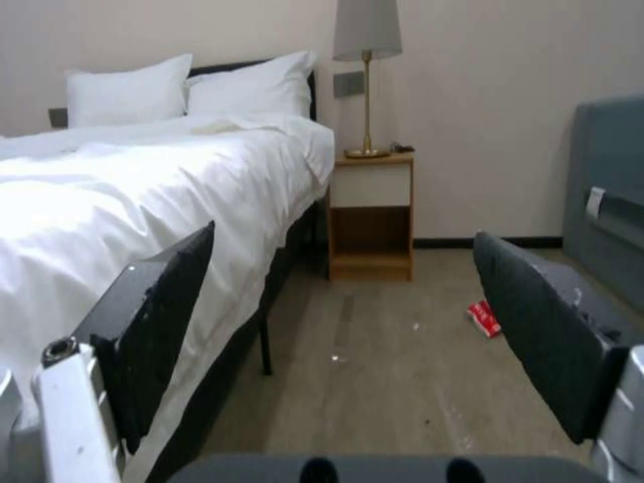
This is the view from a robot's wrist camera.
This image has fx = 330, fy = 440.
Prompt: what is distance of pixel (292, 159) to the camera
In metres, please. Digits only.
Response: 1.11

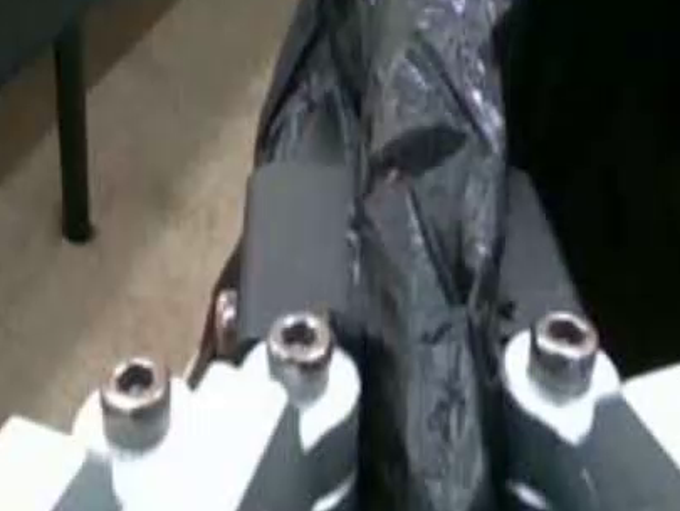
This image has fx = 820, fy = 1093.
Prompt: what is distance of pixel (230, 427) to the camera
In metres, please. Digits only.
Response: 0.08

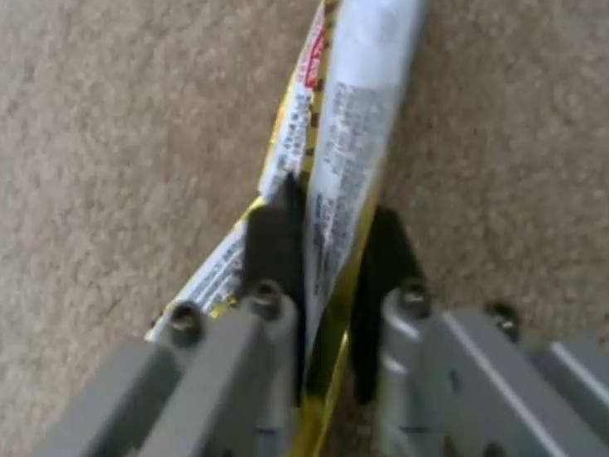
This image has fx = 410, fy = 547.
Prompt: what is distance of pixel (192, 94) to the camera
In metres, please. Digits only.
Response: 0.17

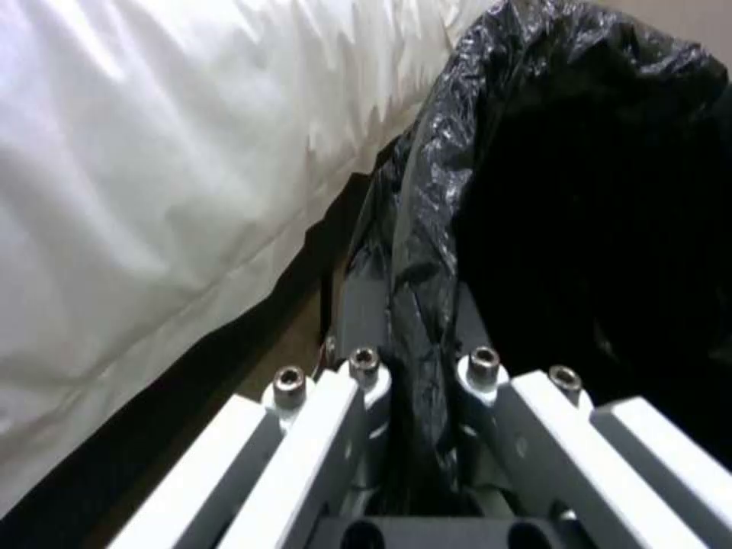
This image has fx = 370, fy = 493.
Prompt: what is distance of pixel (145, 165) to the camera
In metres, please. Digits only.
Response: 0.24

